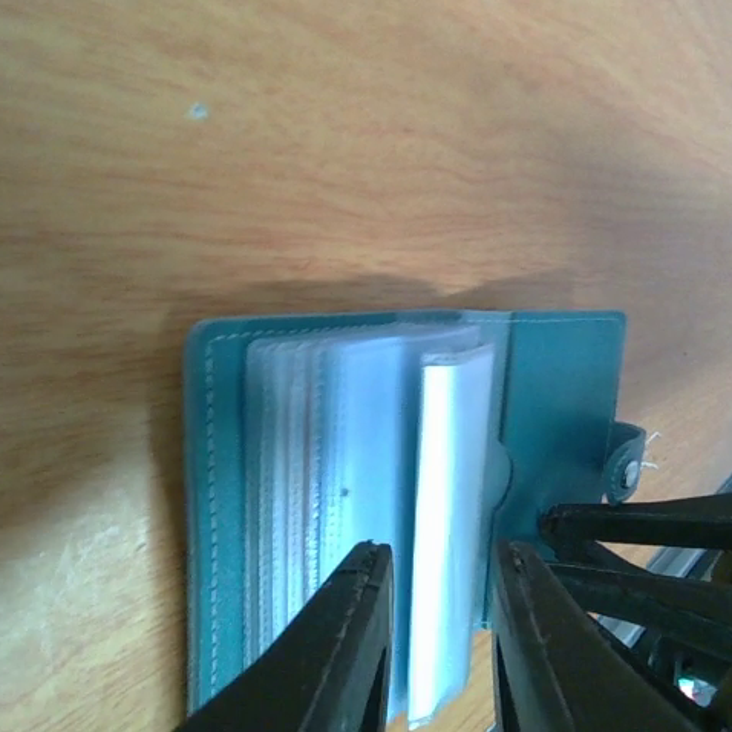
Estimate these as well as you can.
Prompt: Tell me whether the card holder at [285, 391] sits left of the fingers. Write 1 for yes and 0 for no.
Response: 1

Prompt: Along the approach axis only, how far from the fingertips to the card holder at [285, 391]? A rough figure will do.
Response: 23 mm

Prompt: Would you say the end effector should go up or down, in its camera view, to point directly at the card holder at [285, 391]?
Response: Up

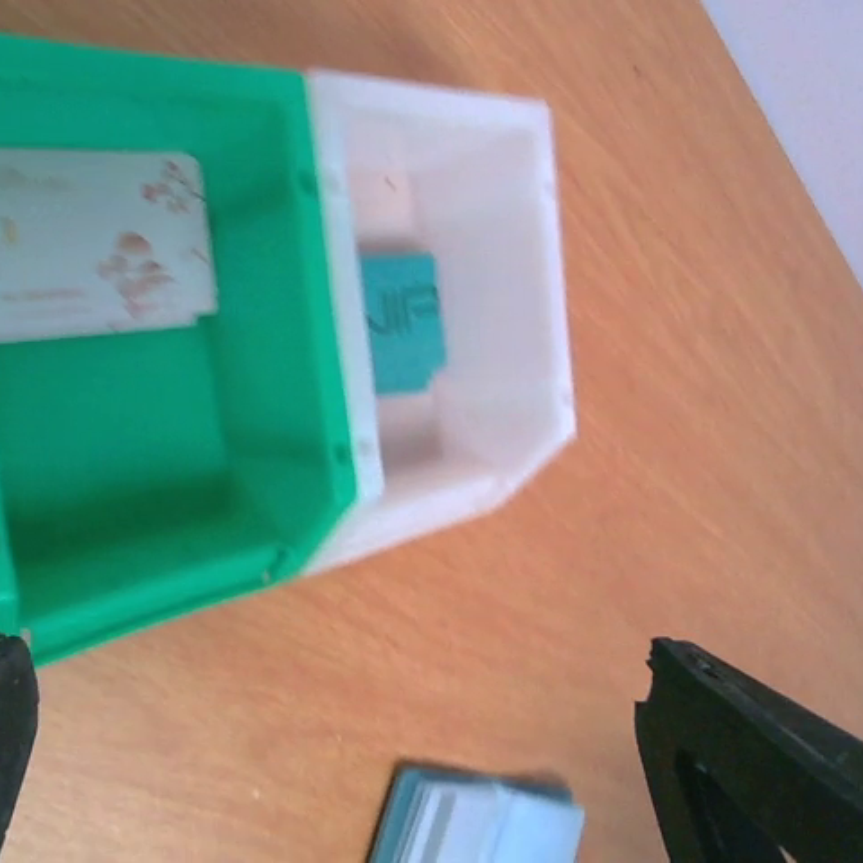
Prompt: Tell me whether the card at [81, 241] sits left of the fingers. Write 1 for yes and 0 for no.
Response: 1

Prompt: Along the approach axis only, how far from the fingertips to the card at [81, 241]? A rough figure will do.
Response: 174 mm

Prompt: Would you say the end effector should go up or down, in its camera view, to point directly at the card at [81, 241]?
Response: Up

